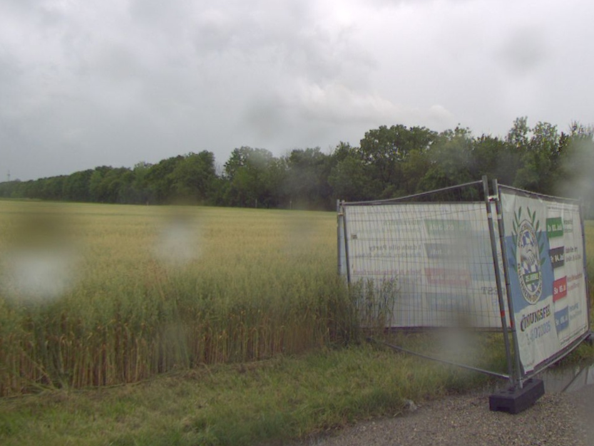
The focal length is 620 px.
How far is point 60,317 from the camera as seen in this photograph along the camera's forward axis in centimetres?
666

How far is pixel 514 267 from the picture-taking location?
18.9ft

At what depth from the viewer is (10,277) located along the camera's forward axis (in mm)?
7339

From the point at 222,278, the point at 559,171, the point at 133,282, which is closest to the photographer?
the point at 133,282

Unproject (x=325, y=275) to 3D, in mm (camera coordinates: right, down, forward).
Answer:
(393, 687, 8467)

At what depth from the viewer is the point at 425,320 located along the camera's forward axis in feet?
29.1

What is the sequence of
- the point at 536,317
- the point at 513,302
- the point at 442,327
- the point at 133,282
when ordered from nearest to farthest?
1. the point at 513,302
2. the point at 536,317
3. the point at 133,282
4. the point at 442,327

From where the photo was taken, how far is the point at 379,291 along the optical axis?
886 centimetres

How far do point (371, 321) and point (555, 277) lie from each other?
289cm

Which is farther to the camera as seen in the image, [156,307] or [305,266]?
[305,266]

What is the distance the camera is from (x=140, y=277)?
290 inches

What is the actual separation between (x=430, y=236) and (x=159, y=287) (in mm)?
3839

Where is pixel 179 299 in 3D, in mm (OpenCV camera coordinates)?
(-1379, 874, 7457)

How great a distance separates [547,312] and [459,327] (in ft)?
10.5

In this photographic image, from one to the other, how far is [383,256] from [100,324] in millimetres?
4119

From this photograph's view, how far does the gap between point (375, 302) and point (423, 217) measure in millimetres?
1356

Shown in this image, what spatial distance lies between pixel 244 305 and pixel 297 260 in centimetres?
260

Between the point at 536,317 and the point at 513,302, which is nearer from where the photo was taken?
the point at 513,302

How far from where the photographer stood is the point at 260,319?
25.8ft

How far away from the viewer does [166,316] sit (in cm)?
691

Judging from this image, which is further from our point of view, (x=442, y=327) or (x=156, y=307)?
(x=442, y=327)

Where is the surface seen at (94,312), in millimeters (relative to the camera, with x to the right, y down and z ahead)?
(-2060, 883, 6493)

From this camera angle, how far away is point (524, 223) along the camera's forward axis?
6135mm
